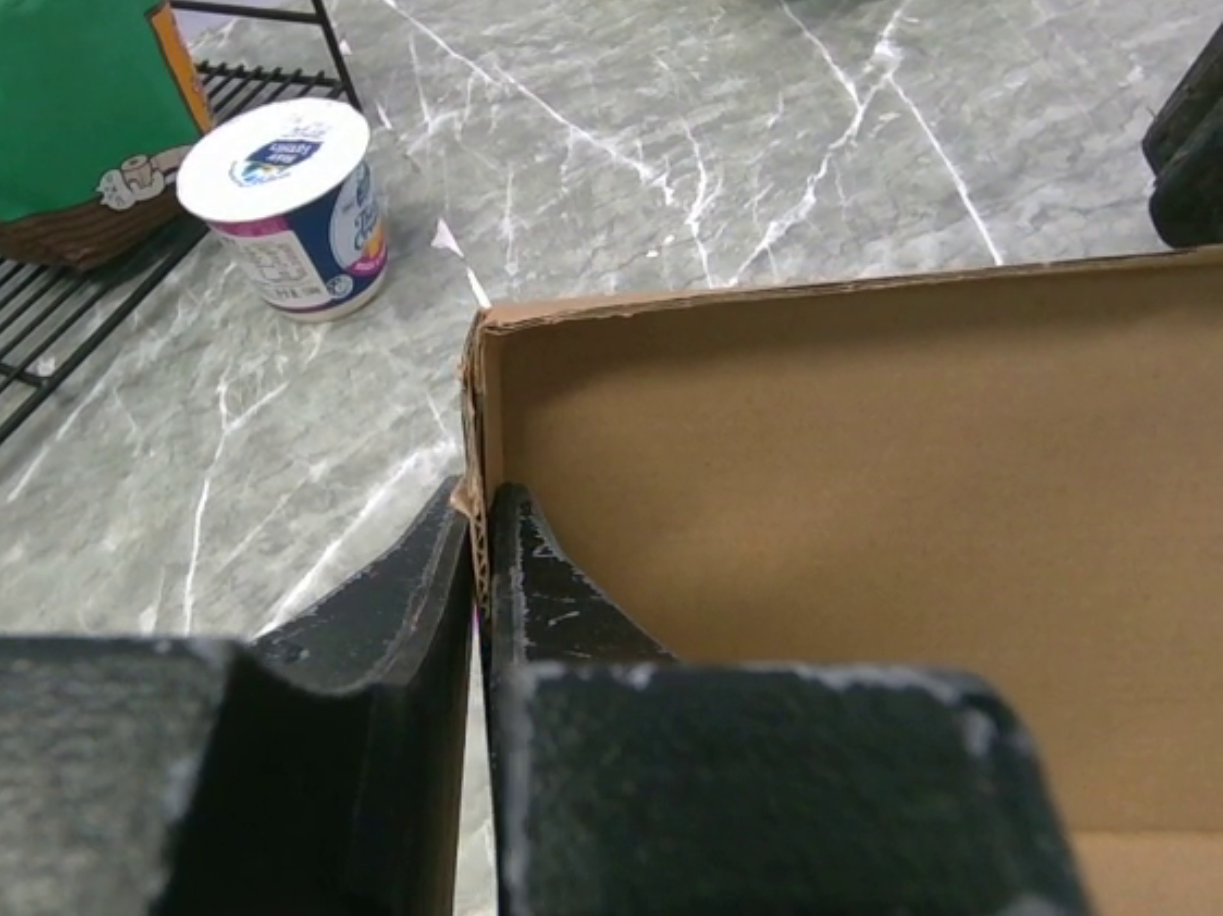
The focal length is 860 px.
Operator: After exchanging the two side halves of this picture, would the right half contain the part of the paper box near (958, 471)?
Robot: no
Operator: To hold on to the part of the paper box near (958, 471) with a single half-width crop, which side should I cut away, right or left?
Robot: left
